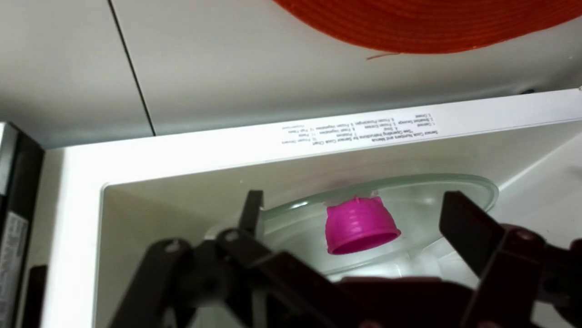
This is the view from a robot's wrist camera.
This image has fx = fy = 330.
<question>What's the actual width across the pink cup, in meters? Tell me briefly.</question>
<answer>0.053 m wide.</answer>
<question>What would the label at column 405, row 126 measure tip to tip, in meters? Answer in a sentence.</question>
<answer>It's about 0.119 m long.</answer>
<question>camera to the pink cup distance pls
In meters, please. Tell me briefly.</question>
<answer>Roughly 0.249 m.</answer>
<question>Distance of the label at column 405, row 126 from the lens, in meters? Answer in a sentence.</question>
<answer>The label at column 405, row 126 sits about 0.253 m away.</answer>
